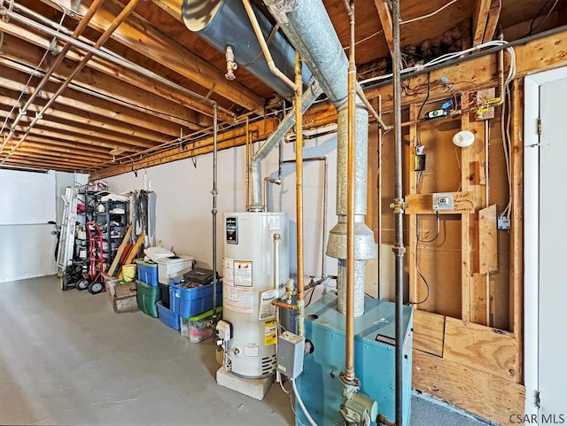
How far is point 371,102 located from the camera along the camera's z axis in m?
2.13

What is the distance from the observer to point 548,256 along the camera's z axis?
151 cm

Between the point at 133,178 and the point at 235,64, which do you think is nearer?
the point at 235,64

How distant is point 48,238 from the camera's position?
586cm

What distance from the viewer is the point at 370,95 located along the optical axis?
215 cm

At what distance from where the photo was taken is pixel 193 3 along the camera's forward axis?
1.21m

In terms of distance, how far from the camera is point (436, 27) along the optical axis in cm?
178

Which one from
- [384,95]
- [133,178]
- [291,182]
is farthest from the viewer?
[133,178]

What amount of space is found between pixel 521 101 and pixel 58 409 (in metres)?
3.85

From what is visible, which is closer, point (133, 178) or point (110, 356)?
point (110, 356)

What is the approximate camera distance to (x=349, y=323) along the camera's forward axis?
1.20 m

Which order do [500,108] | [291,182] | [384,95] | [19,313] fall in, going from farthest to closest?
[19,313]
[291,182]
[384,95]
[500,108]

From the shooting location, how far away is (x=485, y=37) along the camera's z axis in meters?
1.66

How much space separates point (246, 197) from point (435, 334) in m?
2.10

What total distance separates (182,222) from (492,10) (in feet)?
13.2

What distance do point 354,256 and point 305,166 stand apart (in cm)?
139

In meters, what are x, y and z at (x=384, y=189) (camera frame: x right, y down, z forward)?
(0.89, -0.20, 2.12)

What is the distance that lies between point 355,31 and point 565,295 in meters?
2.24

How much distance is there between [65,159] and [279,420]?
247 inches

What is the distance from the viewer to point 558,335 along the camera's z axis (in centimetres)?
148

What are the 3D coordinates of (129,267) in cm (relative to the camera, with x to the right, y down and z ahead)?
(-248, 88, 387)

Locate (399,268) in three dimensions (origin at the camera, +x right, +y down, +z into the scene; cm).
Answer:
(60, 29, 124)
